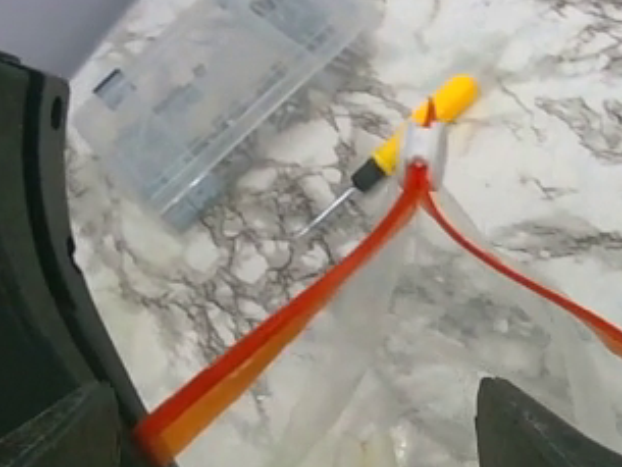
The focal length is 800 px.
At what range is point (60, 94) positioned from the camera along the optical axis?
18.1 cm

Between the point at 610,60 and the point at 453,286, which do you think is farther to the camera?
the point at 610,60

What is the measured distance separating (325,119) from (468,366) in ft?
0.708

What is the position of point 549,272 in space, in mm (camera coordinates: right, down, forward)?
(130, 21, 433)

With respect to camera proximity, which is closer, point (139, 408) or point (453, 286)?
point (139, 408)

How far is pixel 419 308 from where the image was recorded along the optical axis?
0.454 metres

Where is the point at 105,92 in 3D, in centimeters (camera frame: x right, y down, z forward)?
(-15.2, -10.3, 60.3)

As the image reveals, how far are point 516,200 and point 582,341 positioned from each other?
0.097m

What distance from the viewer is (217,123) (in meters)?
0.552

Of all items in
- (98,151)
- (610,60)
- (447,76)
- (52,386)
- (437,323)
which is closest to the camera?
(52,386)

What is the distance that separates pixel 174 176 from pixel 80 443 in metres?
0.433

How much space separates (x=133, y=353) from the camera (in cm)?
52.4

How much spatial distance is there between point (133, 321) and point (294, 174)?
0.482 feet

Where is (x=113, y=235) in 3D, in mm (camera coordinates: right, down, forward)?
(-144, 2, 590)

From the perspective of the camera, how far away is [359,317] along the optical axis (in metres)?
0.468

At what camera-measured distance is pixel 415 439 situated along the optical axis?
41.5 centimetres

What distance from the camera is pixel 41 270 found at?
172mm

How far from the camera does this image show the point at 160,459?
6.74 inches

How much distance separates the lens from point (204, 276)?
533 millimetres

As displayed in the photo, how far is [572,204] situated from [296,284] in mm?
170

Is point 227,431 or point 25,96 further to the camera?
point 227,431

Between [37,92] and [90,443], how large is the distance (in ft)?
0.258

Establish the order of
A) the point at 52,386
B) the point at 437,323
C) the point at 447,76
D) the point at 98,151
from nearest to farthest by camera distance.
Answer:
the point at 52,386, the point at 437,323, the point at 447,76, the point at 98,151
